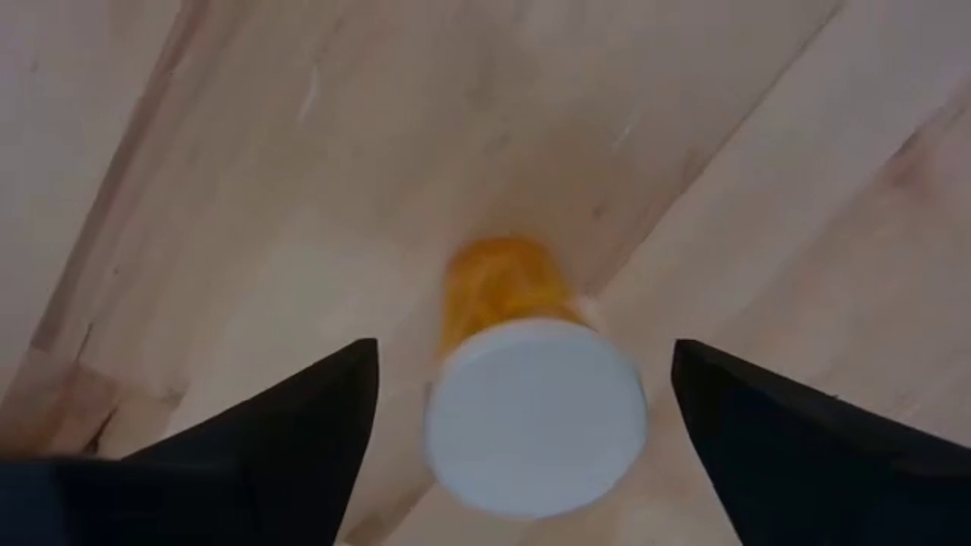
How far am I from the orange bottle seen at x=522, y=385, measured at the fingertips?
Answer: Around 0.7 inches.
